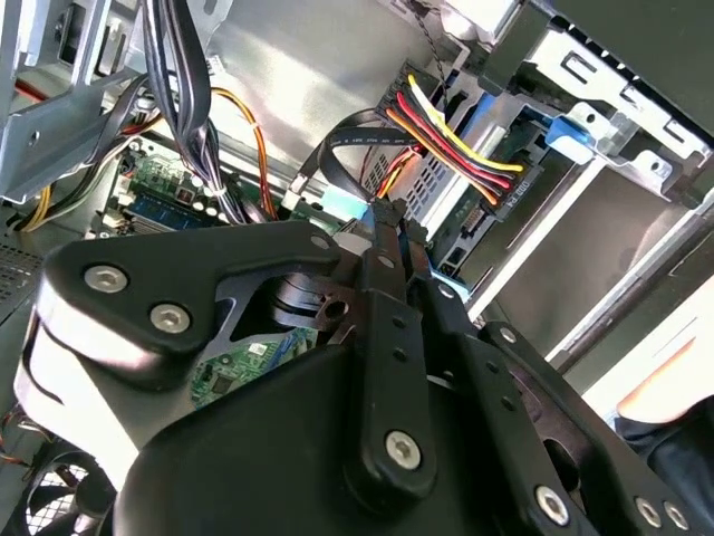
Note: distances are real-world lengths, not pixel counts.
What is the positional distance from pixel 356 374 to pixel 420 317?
1.02 inches

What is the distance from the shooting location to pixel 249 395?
2.70 inches

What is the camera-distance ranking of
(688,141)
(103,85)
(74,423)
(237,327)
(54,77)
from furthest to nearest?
(54,77) → (103,85) → (688,141) → (237,327) → (74,423)

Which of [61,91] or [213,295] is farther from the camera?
[61,91]

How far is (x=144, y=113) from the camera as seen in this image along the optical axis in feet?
0.83

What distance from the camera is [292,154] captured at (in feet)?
1.02

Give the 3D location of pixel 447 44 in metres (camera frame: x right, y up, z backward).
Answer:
(0.059, 0.140, -0.277)

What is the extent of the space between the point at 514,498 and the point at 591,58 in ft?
0.43

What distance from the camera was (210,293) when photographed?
0.261 feet

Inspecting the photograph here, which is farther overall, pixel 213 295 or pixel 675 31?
pixel 675 31

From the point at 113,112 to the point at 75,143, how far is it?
0.072 ft

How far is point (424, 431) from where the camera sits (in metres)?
0.07

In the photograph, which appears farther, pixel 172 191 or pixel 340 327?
pixel 172 191

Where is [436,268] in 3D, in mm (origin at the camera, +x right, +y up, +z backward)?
(35, -1, -188)

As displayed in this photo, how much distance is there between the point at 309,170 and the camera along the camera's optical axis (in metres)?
0.26

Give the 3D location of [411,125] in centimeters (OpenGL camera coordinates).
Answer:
(2.1, 5.3, -16.6)

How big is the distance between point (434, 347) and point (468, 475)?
0.120ft

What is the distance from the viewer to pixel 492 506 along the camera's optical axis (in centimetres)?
6.7

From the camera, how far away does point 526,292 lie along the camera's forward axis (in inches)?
10.46

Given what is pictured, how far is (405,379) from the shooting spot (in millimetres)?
77

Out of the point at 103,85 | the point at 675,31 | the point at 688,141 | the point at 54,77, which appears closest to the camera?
the point at 675,31

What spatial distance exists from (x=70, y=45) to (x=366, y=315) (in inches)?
10.80

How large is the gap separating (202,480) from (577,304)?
218 mm
